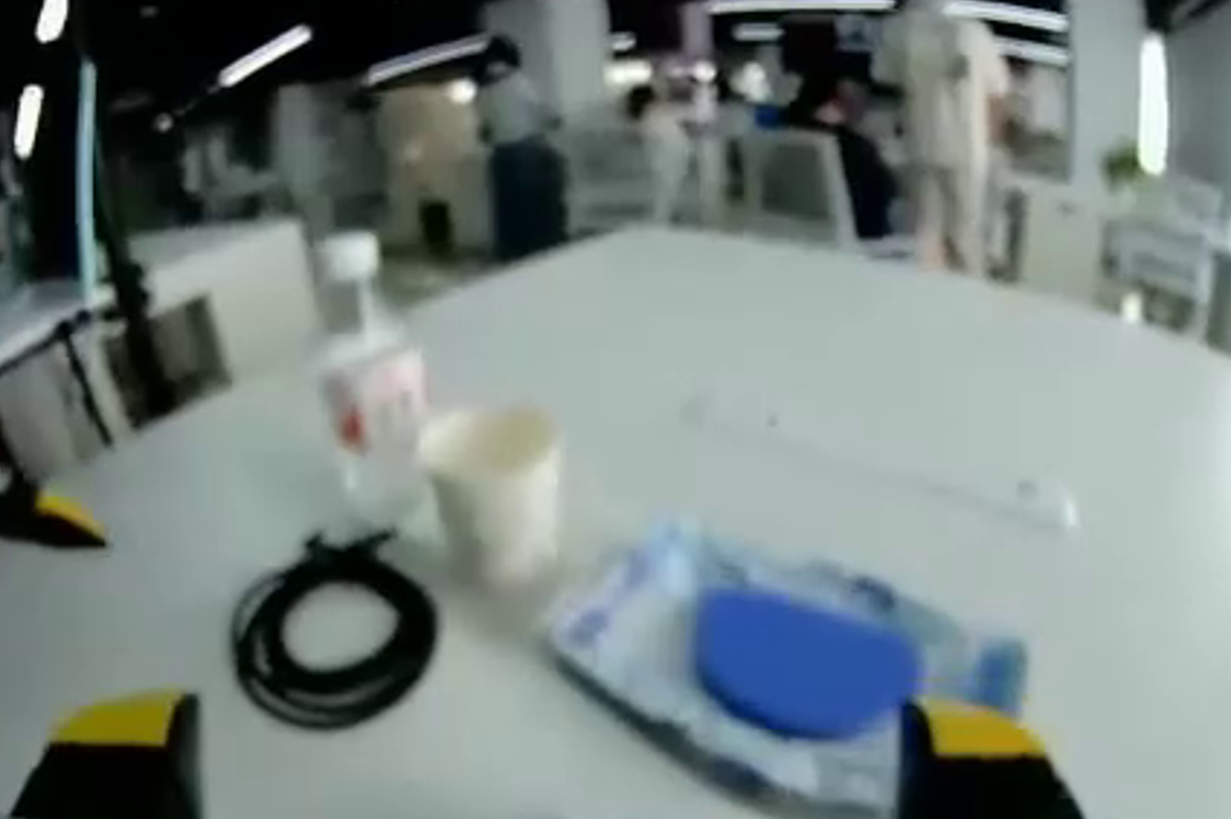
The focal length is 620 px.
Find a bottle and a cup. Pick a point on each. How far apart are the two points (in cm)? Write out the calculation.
Bottle: at (373, 376), depth ≈ 31.4 cm
Cup: at (515, 439), depth ≈ 31.8 cm
Gap in the image plane ≈ 8.2 cm
Depth gap = 31.8 − 31.4 = 0.4 cm
Distance = √(gap in the image plane² + depth gap²) = √(8.2² + 0.4²) = 8.2 cm
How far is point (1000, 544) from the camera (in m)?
0.287
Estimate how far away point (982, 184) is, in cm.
179.5
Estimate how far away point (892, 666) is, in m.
0.221
